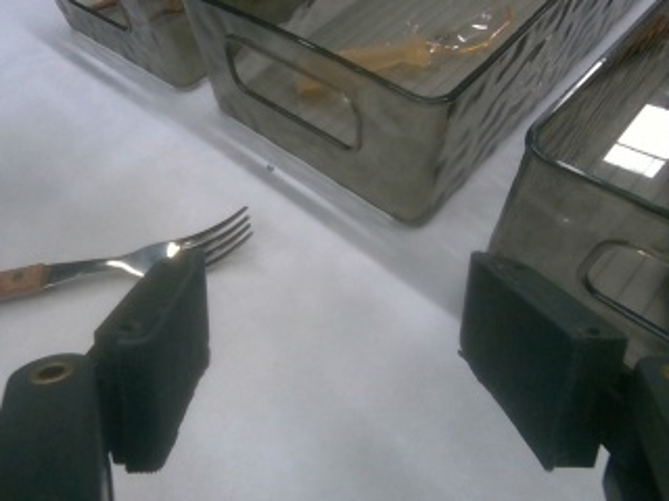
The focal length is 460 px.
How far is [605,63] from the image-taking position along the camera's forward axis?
6.41 inches

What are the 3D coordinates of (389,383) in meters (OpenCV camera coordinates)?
(0.022, 0.053, 0.183)

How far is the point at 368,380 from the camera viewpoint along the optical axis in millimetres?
184

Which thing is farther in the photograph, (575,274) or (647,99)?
(647,99)

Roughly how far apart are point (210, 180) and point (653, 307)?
21.2 cm

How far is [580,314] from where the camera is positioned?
7.7 cm

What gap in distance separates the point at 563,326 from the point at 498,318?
18 millimetres

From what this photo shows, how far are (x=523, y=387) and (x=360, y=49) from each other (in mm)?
263

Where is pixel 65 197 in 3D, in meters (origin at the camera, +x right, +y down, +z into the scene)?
(-0.152, -0.030, 0.244)

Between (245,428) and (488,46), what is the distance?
0.848 ft

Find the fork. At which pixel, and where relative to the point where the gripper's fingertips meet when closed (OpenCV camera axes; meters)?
(61, 274), offset (-0.129, 0.005, 0.093)

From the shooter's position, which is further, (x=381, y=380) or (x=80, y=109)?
(x=80, y=109)

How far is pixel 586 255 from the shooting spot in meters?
0.155

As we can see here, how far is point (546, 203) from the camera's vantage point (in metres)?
0.151

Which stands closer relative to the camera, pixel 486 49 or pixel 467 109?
pixel 467 109

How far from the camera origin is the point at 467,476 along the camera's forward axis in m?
0.165

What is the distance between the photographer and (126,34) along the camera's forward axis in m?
0.277

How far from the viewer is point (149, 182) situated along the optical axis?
0.246 meters
